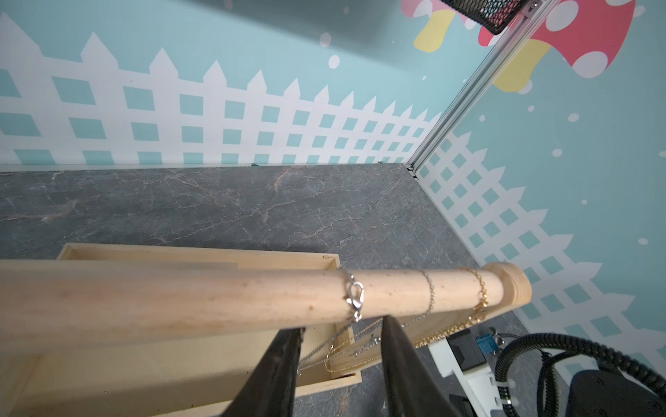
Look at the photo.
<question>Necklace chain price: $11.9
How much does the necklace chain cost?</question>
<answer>The necklace chain costs $11.9.</answer>
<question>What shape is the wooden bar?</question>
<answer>Long and cylindrical</answer>
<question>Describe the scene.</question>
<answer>A round wooden bar with thin chains hanging on it crosses the view above a shallow wooden tray, with two dark gripper fingers in front. Behind it are a dark grey marbled surface and pale teal panels printed with a white picket fence and mushrooms. A black ribbed cable and some equipment are at the lower right.</answer>
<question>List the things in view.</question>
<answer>Wooden bar, thin chains, wooden tray, gripper fingers, black ribbed cable, printed wall panels, metal post</answer>
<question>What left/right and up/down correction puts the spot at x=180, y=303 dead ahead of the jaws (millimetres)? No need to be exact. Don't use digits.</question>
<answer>Left: forty-three millimetres / up: thirty-six millimetres</answer>
